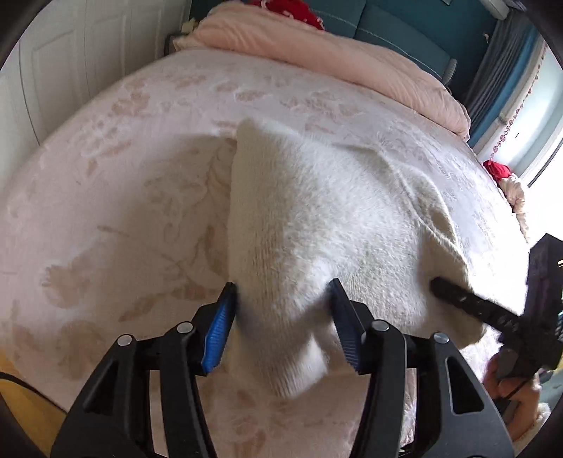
Q1. What's the length of the vector from the pink floral bedspread seen at x=106, y=197 to pixel x=164, y=128 in m? A rough figure will do. Number only.
A1. 0.14

Q2. How far away from the viewer does the cream fleece garment seen at x=317, y=218 sit in m? A rough figure will do. Number only.
A2. 0.14

Q3. What distance is the folded pink quilt seen at x=317, y=46 from the camera at in m? A rough figure will do. Number only.
A3. 0.61

Q4. Which is nearest the camera out of pixel x=411, y=263 and pixel x=348, y=131?
A4. pixel x=411, y=263

Q5. Tell me the distance from the camera to the pink floral bedspread seen at x=106, y=197. In m, please. A rough figure will do. Number only.
A5. 0.17

Q6. Which is nearer to the camera, would you say: pixel x=246, y=305 or pixel x=372, y=265?
A6. pixel x=246, y=305

